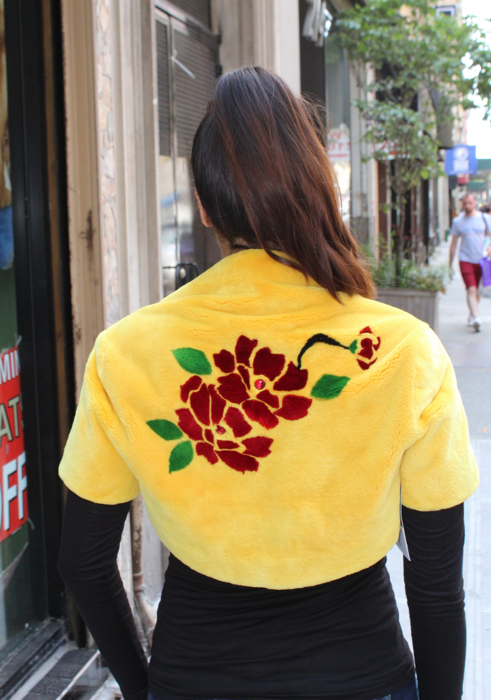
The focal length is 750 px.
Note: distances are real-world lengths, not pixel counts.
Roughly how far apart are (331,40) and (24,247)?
7.34 metres

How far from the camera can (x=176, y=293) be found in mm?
1174

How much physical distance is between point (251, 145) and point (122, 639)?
2.94 ft

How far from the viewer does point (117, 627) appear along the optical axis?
4.42 ft

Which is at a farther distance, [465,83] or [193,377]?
[465,83]

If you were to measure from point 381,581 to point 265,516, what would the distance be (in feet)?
0.79

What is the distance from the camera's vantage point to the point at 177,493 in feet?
3.78

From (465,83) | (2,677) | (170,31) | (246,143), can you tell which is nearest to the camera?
(246,143)

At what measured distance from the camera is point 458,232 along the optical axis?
11023mm

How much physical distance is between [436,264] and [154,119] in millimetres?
20523

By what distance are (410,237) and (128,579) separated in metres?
10.4

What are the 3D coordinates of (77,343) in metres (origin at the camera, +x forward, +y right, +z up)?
(2.72, -0.61, 0.02)

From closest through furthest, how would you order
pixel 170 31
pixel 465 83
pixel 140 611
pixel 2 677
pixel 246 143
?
pixel 246 143
pixel 2 677
pixel 140 611
pixel 170 31
pixel 465 83

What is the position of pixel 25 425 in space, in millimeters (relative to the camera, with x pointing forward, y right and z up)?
(2734, -808, -279)

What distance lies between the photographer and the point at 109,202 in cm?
276

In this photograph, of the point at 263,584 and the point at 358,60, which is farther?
the point at 358,60

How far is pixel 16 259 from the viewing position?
263cm

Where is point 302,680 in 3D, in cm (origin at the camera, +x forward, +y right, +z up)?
(112, 9, -50)

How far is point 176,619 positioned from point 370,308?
0.58 metres

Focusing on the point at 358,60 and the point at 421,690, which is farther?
the point at 358,60

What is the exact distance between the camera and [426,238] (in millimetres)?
24359

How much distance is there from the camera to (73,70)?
2.61m

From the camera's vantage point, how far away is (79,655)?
9.35 ft
